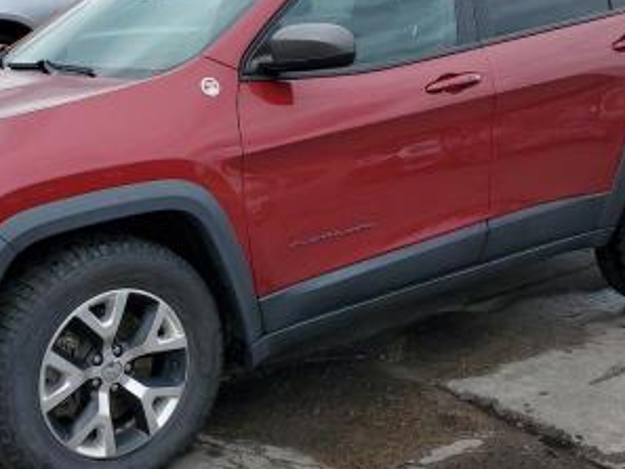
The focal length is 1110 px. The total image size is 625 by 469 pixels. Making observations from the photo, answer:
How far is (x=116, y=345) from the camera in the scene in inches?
128

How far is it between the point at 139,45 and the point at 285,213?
806 millimetres

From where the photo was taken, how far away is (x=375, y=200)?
3.74 metres

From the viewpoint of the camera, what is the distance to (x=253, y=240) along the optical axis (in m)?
3.44

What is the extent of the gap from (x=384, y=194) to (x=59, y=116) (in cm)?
117

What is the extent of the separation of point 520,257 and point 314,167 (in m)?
1.18

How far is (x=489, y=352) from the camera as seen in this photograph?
458 centimetres

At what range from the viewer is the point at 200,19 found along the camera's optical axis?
3.70 m

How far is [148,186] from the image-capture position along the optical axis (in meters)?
3.18

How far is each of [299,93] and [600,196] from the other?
161 cm

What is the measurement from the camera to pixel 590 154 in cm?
448

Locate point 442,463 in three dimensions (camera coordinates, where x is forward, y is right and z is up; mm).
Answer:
(3566, 405, -718)

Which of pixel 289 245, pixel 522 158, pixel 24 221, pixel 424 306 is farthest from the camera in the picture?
pixel 424 306

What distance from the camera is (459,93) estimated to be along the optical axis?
3.96 meters

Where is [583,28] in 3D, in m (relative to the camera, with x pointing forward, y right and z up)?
(4.47, 1.07, 0.82)

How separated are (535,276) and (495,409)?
69.3 inches

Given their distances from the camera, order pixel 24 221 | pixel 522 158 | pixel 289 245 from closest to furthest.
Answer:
pixel 24 221 < pixel 289 245 < pixel 522 158

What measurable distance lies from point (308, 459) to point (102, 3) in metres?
1.96

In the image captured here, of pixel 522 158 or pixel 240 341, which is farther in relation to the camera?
pixel 522 158

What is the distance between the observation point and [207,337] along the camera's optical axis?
3401 millimetres

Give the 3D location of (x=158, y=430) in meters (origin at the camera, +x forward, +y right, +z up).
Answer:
(3.34, -0.46, -0.59)

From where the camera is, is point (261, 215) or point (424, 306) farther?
point (424, 306)
